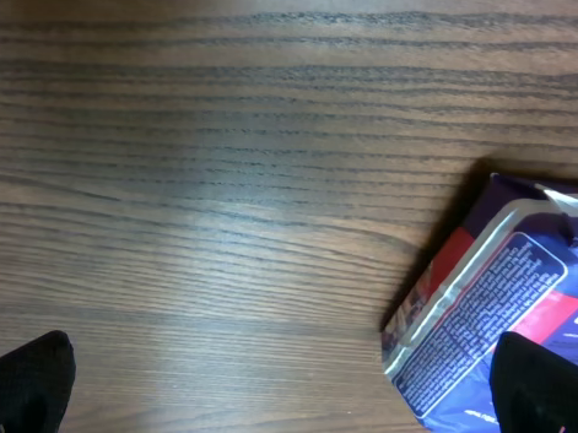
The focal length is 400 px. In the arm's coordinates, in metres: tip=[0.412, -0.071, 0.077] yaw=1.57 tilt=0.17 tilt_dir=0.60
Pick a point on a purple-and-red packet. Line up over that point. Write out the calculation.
Purple-and-red packet: at (547, 269)
Spot straight below the gripper: (254, 182)
Error right in the picture ≈ 0.105 m
Error up in the picture ≈ -0.015 m
Picture right, in the arm's axes = (cos(yaw), sin(yaw)) = (cos(1.57), sin(1.57)) = (0.001, 1.000)
Picture up, in the arm's axes = (-sin(yaw), cos(yaw)) = (-1.000, 0.001)
Move = error right × picture right + error up × picture up = 0.105 × (0.001, 1.000) + (-0.015) × (-1.000, 0.001) = (0.015, 0.105) m
Goal = tip + move = (0.412, -0.071) + (0.015, 0.105) = (0.427, 0.034) m
Distance to move = √(0.015² + 0.105²) = 0.106 m
Lined up before moving (within 0.02 m)? 0.106 ≥ 0.02, so no
